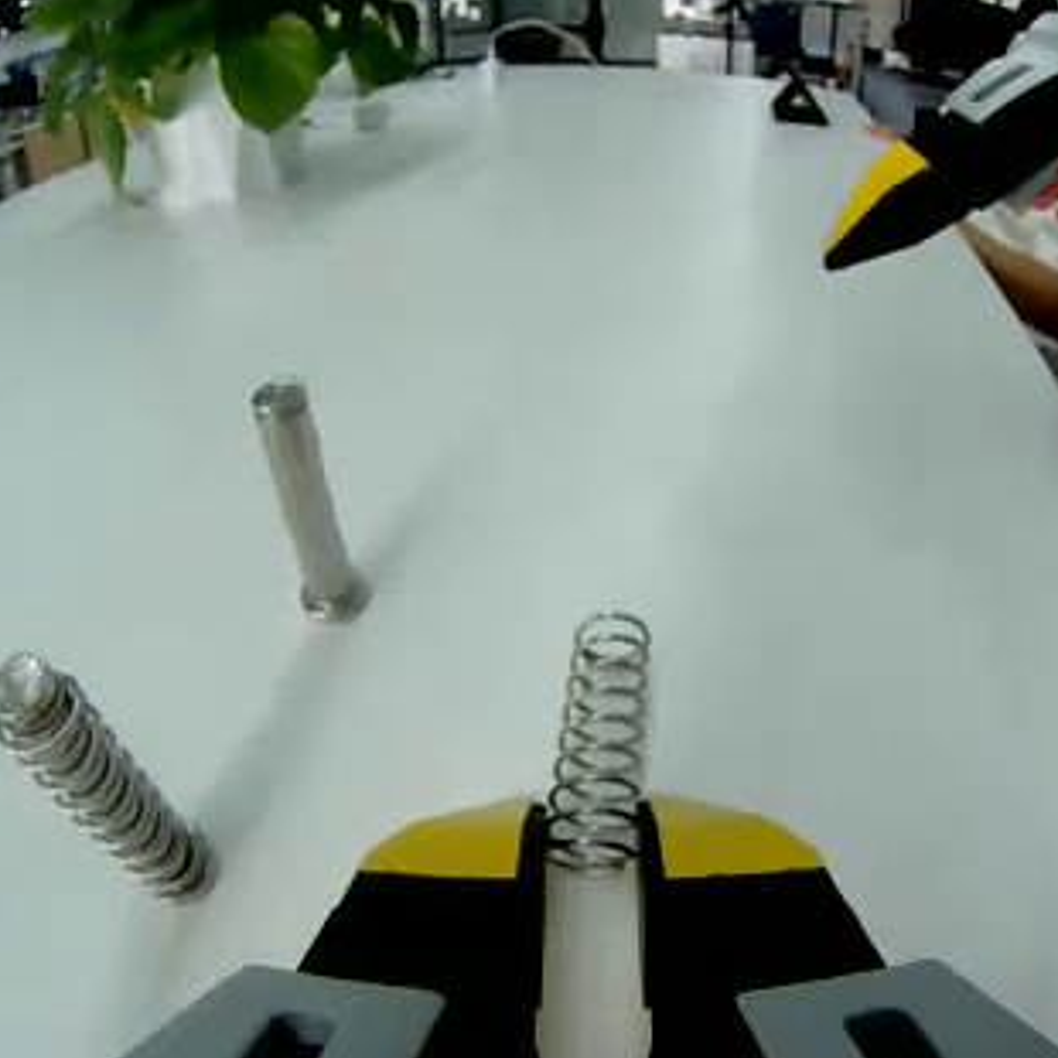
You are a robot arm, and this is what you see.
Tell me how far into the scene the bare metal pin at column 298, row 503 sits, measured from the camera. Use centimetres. 14.7 cm
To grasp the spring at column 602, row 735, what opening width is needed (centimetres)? 1.7 cm
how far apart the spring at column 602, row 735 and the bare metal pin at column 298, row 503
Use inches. 3.1 in
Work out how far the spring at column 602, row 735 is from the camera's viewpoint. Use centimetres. 14.0 cm
